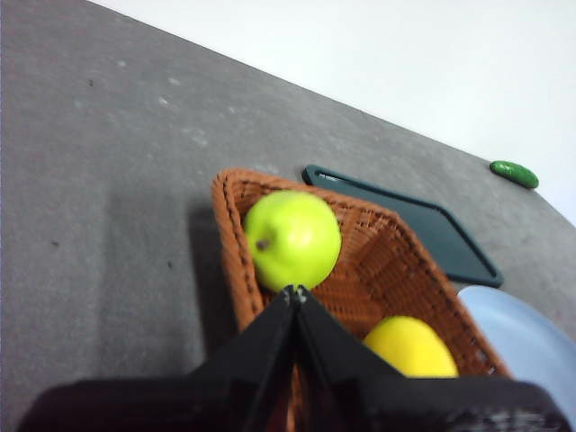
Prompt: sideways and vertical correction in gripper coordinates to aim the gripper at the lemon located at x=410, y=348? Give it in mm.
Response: Move 71 millimeters right and 93 millimeters down.

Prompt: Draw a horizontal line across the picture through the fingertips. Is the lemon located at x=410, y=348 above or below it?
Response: The lemon located at x=410, y=348 appears below the fingertips in the picture.

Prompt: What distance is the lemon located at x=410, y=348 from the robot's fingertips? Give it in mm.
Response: It's 149 millimeters.

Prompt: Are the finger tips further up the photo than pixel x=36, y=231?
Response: No.

